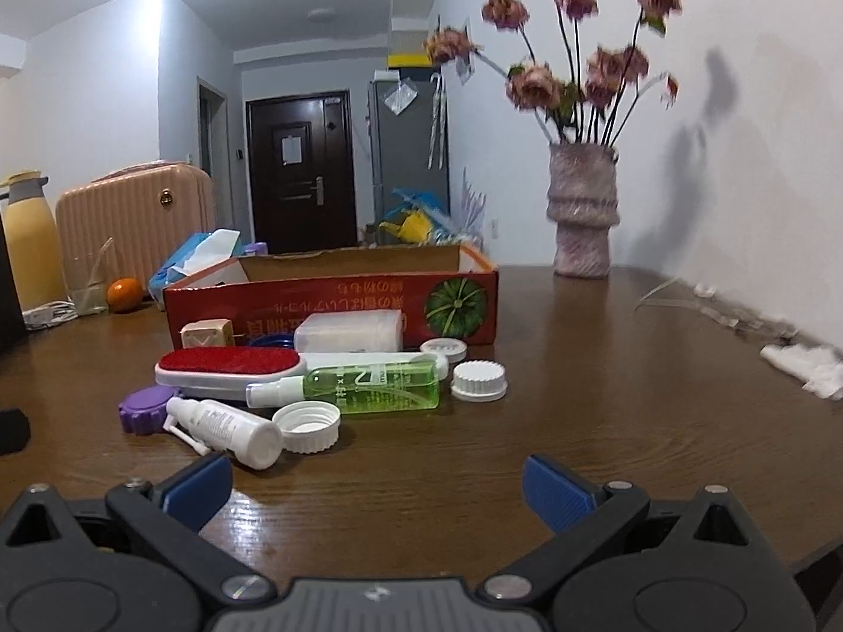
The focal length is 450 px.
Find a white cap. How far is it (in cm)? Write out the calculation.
Location: (479, 382)
Opposite edges: (452, 381), (506, 381)
Span in the image = 506 − 452 = 54 px
Real span ≈ 3.8 cm
Depth = focal length × real span ÷ span in the image = 450 × 3.8 ÷ 54 = 31.7 cm
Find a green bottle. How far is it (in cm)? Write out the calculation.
Location: (376, 388)
Opposite edges: (246, 394), (438, 381)
Span in the image = √((438 − 246)² + (394 − 381)²) = 192 px
Real span ≈ 12.6 cm
Depth = focal length × real span ÷ span in the image = 450 × 12.6 ÷ 192 = 29.5 cm
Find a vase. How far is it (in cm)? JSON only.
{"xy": [582, 192], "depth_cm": 65.6}
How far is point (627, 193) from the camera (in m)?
0.840
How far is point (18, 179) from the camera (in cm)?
62.3
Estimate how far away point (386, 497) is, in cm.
20.9
